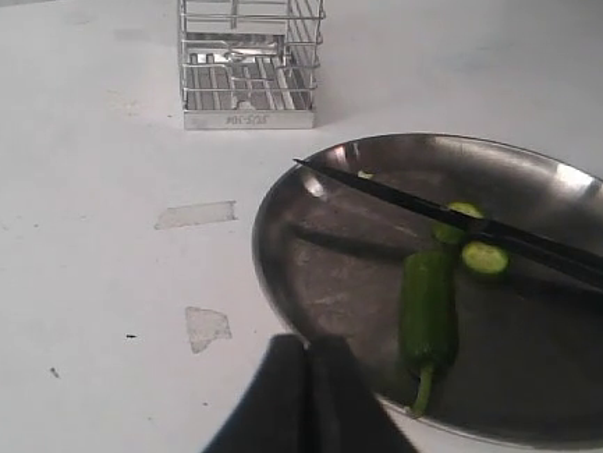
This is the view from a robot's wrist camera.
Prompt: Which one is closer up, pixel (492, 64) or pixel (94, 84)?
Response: Pixel (94, 84)

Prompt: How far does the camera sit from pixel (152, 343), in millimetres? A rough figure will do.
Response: About 331 millimeters

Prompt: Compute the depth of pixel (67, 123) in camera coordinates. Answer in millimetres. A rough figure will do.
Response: About 496 millimeters

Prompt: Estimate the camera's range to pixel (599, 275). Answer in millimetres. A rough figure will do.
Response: About 376 millimeters

